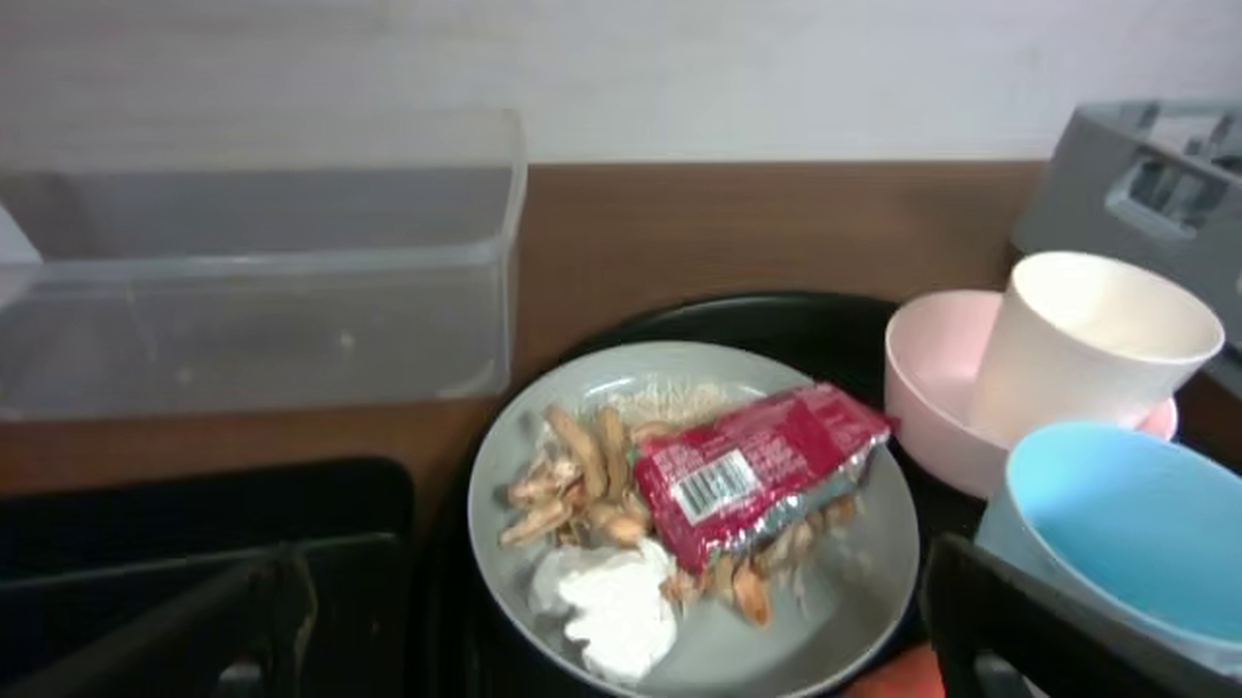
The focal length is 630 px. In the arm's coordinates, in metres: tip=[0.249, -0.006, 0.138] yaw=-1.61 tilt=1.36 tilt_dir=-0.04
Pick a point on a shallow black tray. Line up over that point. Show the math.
Shallow black tray: at (817, 330)
Going straight down, the gripper lands: below the image
Offset right in the image ≈ 0.120 m
Offset up in the image ≈ 0.253 m
Image right, in the arm's axes = (cos(yaw), sin(yaw)) = (cos(-1.61), sin(-1.61)) = (-0.039, -0.999)
Image up, in the arm's axes = (-sin(yaw), cos(yaw)) = (0.999, -0.039)
Move = offset right × image right + offset up × image up = 0.120 × (-0.039, -0.999) + 0.253 × (0.999, -0.039) = (0.248, -0.130) m
Goal = tip + move = (0.249, -0.006) + (0.248, -0.130) = (0.497, -0.136) m
Length of the move = √(0.248² + (-0.130)²) = 0.280 m
Lined up already (within 0.02 m)? 0.280 ≥ 0.02, so no
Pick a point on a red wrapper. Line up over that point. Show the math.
Red wrapper: at (734, 475)
Going straight down, the gripper lands: below the image
Offset right in the image ≈ 0.047 m
Offset up in the image ≈ 0.110 m
Image right, in the arm's axes = (cos(yaw), sin(yaw)) = (cos(-1.61), sin(-1.61)) = (-0.039, -0.999)
Image up, in the arm's axes = (-sin(yaw), cos(yaw)) = (0.999, -0.039)
Move = offset right × image right + offset up × image up = 0.047 × (-0.039, -0.999) + 0.110 × (0.999, -0.039) = (0.108, -0.051) m
Goal = tip + move = (0.249, -0.006) + (0.108, -0.051) = (0.357, -0.057) m
Length of the move = √(0.108² + (-0.051)²) = 0.119 m
Lined up already (within 0.02 m)? 0.119 ≥ 0.02, so no
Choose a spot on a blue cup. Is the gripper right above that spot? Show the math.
Blue cup: at (1114, 510)
Going straight down, the gripper lands: below the image
Offset right in the image ≈ 0.171 m
Offset up in the image ≈ 0.081 m
Image right, in the arm's axes = (cos(yaw), sin(yaw)) = (cos(-1.61), sin(-1.61)) = (-0.039, -0.999)
Image up, in the arm's axes = (-sin(yaw), cos(yaw)) = (0.999, -0.039)
Move = offset right × image right + offset up × image up = 0.171 × (-0.039, -0.999) + 0.081 × (0.999, -0.039) = (0.074, -0.174) m
Goal = tip + move = (0.249, -0.006) + (0.074, -0.174) = (0.323, -0.180) m
Length of the move = √(0.074² + (-0.174)²) = 0.189 m
Lined up (within 0.02 m)? 0.189 ≥ 0.02, so no
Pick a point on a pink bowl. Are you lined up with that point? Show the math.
Pink bowl: at (938, 332)
Going straight down, the gripper lands: below the image
Offset right in the image ≈ 0.168 m
Offset up in the image ≈ 0.213 m
Image right, in the arm's axes = (cos(yaw), sin(yaw)) = (cos(-1.61), sin(-1.61)) = (-0.039, -0.999)
Image up, in the arm's axes = (-sin(yaw), cos(yaw)) = (0.999, -0.039)
Move = offset right × image right + offset up × image up = 0.168 × (-0.039, -0.999) + 0.213 × (0.999, -0.039) = (0.206, -0.176) m
Goal = tip + move = (0.249, -0.006) + (0.206, -0.176) = (0.455, -0.182) m
Length of the move = √(0.206² + (-0.176)²) = 0.271 m
Lined up (within 0.02 m)? 0.271 ≥ 0.02, so no
